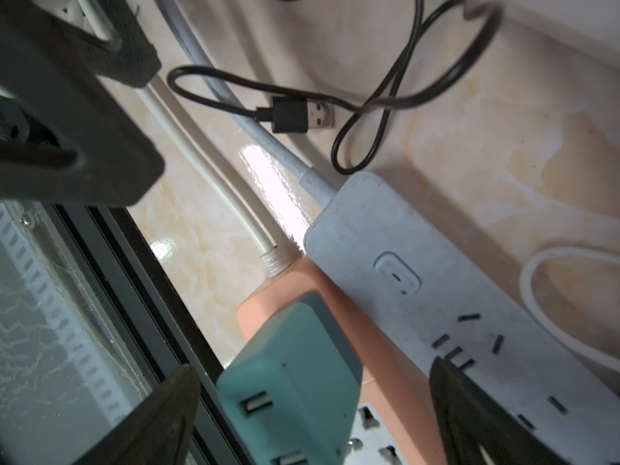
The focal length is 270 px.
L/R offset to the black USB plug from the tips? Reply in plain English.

I'd say 0.4 in left.

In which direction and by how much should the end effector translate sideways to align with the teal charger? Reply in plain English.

Looks like 0.3 in left.

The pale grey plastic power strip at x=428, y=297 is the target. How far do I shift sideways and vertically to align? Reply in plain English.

Adjust 1.8 in right and 0.7 in up.

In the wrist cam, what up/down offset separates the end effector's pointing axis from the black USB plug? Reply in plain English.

Move 3.0 in up.

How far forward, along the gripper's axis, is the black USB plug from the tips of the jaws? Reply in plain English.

About 2.6 in along the axis.

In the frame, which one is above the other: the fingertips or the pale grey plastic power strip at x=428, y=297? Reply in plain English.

In the frame, the pale grey plastic power strip at x=428, y=297 is above the fingertips.

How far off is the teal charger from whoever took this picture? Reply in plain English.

3.0 in.

